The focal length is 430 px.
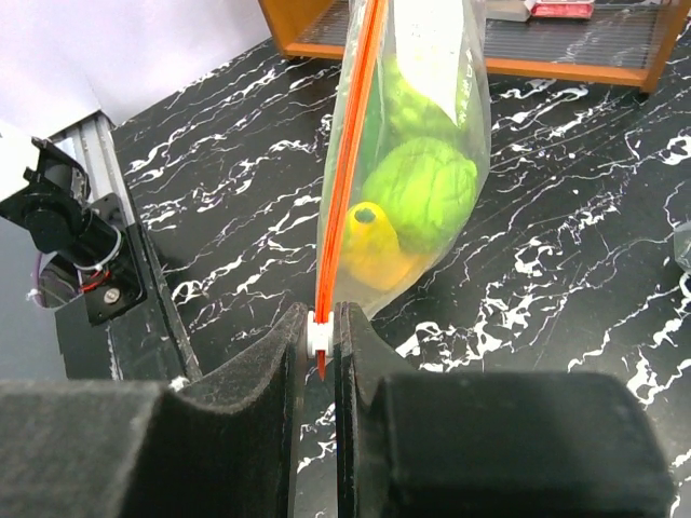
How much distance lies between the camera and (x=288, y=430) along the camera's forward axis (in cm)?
8.7

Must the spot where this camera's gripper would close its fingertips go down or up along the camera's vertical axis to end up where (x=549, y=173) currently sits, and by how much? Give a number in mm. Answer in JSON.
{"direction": "up", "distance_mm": 111}

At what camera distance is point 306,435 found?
0.36 m

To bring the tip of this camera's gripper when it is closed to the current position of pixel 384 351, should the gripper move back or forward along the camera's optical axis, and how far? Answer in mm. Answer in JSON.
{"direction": "back", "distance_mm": 53}

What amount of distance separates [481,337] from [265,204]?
29.1cm

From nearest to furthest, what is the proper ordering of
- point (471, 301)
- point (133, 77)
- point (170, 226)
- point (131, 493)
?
point (131, 493), point (471, 301), point (170, 226), point (133, 77)

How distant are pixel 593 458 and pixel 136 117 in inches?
30.62

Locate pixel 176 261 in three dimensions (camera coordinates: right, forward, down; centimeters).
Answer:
(-20.0, 49.9, -0.2)

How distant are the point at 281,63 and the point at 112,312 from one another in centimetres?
44.0

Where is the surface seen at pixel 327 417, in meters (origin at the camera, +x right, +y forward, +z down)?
(-0.016, 0.367, 0.133)

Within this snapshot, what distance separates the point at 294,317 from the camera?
12.4 cm

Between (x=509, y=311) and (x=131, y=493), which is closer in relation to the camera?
(x=131, y=493)

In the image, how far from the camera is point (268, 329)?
424 mm

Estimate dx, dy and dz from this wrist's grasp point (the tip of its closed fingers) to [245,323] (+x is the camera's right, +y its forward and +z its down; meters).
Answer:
(-0.095, 0.285, 0.045)

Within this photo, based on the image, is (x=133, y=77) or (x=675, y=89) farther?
(x=133, y=77)

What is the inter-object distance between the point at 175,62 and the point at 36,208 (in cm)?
39.6

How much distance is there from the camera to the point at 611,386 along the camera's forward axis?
0.03m

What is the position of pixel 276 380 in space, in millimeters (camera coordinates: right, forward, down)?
(-13, 78, 22)

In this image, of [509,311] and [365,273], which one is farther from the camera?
[509,311]

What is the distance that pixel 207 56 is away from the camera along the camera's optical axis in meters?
0.71

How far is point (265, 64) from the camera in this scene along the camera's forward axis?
0.67 m

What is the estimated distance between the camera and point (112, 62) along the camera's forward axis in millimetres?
652

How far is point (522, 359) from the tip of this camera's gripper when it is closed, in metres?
0.27

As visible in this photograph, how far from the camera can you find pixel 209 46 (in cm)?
69.7

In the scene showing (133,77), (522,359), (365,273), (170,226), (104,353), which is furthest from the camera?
(133,77)

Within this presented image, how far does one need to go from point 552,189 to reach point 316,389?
0.31 m

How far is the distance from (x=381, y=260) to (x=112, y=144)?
24.38 inches
